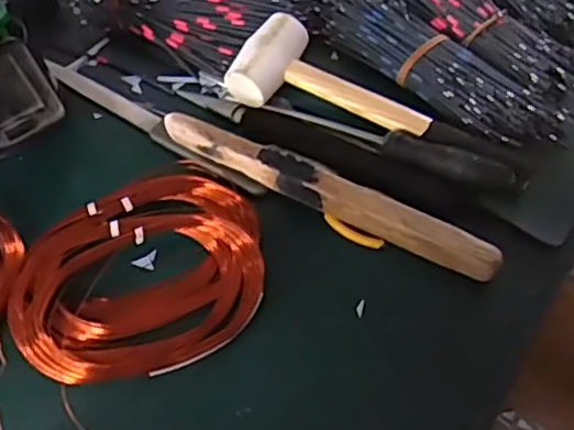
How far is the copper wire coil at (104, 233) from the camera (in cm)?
48.1
